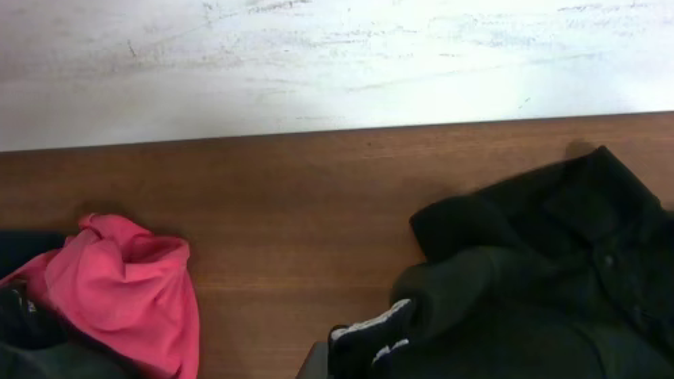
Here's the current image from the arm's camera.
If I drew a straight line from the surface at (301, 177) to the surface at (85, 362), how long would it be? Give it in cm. Estimated: 22.5 centimetres.
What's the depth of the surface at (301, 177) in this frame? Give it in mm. Close to 416 millimetres.
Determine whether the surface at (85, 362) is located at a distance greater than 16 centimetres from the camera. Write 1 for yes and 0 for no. 1
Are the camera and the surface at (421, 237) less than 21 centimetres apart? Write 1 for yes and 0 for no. 0
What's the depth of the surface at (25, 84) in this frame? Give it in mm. The surface at (25, 84) sits about 348 millimetres away.
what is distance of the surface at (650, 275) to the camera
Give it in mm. Close to 317 millimetres.
